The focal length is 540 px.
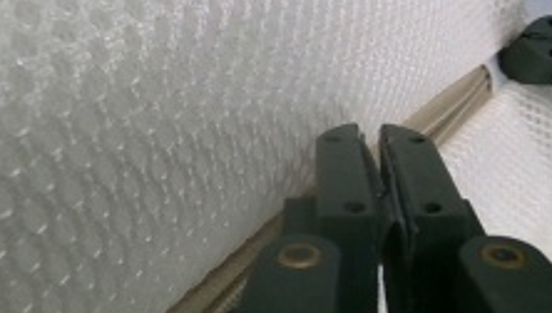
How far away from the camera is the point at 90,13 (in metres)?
0.102

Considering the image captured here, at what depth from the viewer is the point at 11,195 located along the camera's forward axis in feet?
0.309

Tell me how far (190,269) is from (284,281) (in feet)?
0.136

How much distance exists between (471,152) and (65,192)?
12.0 cm

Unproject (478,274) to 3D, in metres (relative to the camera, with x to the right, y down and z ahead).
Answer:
(0.026, 0.015, 0.067)

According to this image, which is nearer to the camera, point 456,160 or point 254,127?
point 254,127

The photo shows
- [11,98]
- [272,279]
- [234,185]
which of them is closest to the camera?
[272,279]

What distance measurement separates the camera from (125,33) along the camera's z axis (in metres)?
0.105

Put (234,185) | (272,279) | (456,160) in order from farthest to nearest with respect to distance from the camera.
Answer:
(456,160)
(234,185)
(272,279)

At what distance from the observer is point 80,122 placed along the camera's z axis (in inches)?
3.98

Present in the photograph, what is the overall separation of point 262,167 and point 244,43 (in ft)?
0.095

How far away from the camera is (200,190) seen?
120mm

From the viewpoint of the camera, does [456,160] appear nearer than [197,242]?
No

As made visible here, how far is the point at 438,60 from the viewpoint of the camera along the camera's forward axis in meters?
0.166

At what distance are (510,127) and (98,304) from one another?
0.143 m

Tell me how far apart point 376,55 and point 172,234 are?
0.075m

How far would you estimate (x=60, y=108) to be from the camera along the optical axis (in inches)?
3.90

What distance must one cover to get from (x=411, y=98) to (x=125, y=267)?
0.312ft

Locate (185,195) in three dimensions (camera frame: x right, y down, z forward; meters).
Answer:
(-0.019, 0.008, 0.118)

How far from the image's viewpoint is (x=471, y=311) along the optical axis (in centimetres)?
6.7

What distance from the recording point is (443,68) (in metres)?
0.169

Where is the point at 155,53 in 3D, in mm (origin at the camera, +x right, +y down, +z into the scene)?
(-24, -21, 109)
